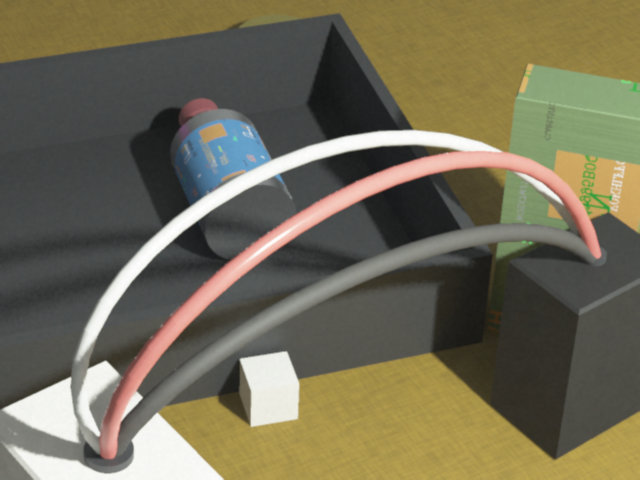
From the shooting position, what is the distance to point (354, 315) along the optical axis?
118.0 cm

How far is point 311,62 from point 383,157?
4.75 inches

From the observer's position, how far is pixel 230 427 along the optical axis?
1.163 m

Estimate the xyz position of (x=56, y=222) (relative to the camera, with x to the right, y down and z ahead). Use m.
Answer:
(-0.185, -0.012, 1.313)

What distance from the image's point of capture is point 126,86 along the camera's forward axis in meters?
1.374

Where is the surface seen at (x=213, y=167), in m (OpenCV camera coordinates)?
(-0.072, -0.049, 1.269)

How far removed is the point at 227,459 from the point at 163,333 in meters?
0.314

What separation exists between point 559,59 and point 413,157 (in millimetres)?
281

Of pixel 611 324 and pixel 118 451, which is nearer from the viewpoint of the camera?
pixel 118 451

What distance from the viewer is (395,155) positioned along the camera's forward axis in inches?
51.55

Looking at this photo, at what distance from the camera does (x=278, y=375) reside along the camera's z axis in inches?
45.56

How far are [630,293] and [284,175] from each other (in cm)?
34.8

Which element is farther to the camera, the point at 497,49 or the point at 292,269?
the point at 497,49

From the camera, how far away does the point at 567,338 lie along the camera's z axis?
109.2 centimetres

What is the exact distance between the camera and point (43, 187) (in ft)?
4.408

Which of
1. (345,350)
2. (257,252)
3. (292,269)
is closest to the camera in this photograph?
(257,252)

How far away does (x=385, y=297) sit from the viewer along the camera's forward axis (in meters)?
1.179
